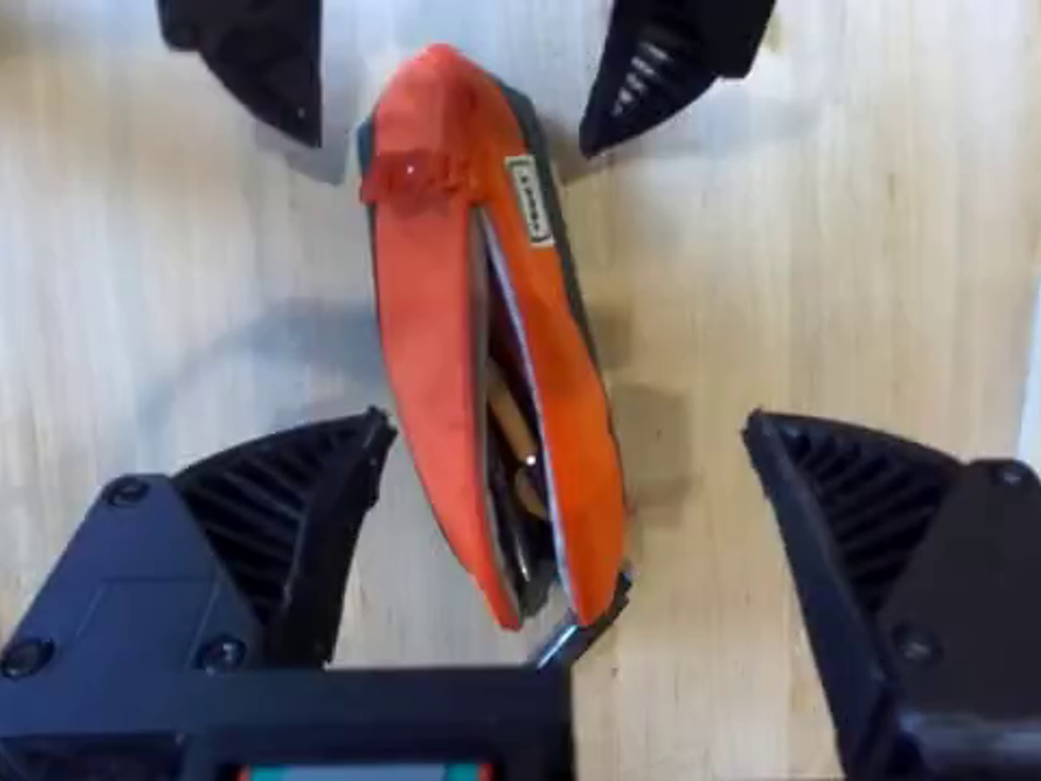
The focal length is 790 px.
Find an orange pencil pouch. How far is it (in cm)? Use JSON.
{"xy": [478, 326], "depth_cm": 28.4}
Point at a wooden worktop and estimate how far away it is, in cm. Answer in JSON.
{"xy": [55, 283], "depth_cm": 32.9}
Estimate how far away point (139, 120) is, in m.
0.329
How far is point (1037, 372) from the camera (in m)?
0.425
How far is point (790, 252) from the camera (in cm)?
39.3
